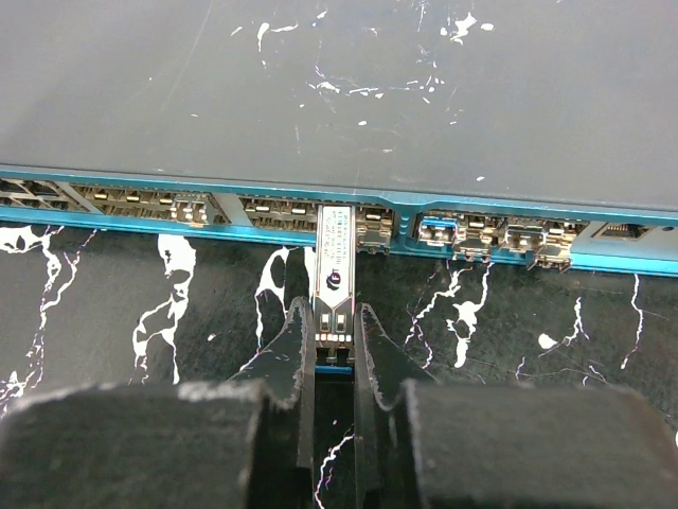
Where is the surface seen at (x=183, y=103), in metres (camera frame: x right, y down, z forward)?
(-0.061, -0.060, 0.158)

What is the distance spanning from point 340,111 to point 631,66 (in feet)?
0.357

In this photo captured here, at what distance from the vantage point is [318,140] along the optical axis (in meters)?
0.148

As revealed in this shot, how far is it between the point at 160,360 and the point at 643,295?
0.634ft

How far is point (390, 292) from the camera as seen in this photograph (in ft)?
0.555

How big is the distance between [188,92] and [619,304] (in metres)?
0.188

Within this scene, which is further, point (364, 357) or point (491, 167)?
point (491, 167)

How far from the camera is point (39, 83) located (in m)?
0.166

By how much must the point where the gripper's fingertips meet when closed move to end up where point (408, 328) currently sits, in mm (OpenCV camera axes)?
(27, 8, 14)

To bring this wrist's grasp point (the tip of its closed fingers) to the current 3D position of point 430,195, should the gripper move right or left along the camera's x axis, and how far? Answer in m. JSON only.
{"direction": "right", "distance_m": 0.031}

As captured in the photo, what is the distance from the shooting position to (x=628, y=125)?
5.58 inches

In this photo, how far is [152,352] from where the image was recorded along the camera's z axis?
0.545 ft

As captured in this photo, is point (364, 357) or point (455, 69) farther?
point (455, 69)

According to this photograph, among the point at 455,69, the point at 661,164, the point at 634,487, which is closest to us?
the point at 634,487

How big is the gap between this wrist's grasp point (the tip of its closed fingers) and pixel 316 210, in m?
0.040

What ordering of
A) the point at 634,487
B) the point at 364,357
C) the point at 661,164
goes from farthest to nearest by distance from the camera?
the point at 661,164
the point at 364,357
the point at 634,487

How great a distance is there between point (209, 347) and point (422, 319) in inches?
3.37

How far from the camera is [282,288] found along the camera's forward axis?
0.566 ft

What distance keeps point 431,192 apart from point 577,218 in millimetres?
49

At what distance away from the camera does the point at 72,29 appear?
0.582 ft

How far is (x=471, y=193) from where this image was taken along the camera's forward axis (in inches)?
5.35

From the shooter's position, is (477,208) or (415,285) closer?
(477,208)

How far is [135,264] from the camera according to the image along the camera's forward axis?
18.1cm

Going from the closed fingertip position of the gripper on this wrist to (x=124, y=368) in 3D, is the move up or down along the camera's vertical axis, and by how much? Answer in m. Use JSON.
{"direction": "down", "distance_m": 0.024}

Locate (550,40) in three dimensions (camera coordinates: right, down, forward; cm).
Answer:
(8.0, -8.4, 15.8)

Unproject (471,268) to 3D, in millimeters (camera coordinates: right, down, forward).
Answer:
(53, 4, 171)

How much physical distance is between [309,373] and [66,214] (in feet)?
0.525
